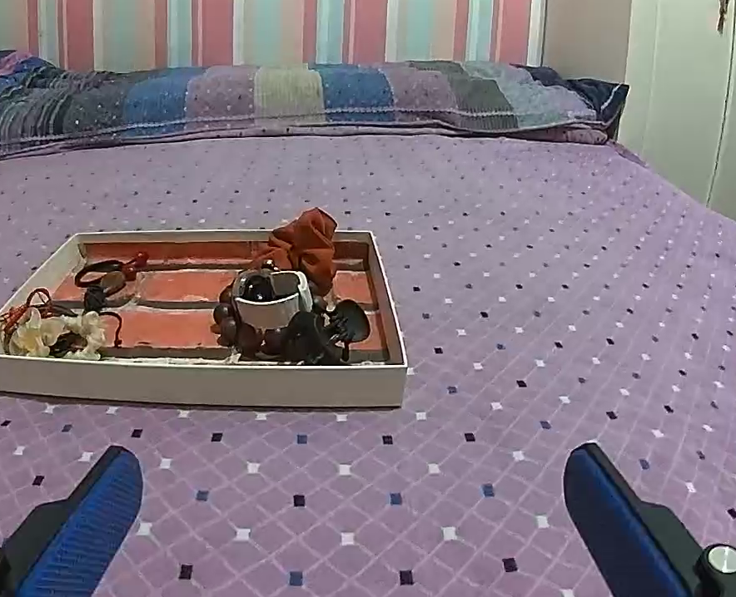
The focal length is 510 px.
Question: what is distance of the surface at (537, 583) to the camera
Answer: Approx. 0.215 metres

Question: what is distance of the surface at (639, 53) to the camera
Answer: Approx. 1.145 metres

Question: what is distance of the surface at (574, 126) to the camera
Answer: Approx. 1.228 metres

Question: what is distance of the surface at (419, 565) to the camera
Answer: Approx. 0.229 metres

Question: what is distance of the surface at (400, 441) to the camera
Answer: Approx. 0.311 metres

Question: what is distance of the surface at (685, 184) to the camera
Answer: Approx. 1.325 metres

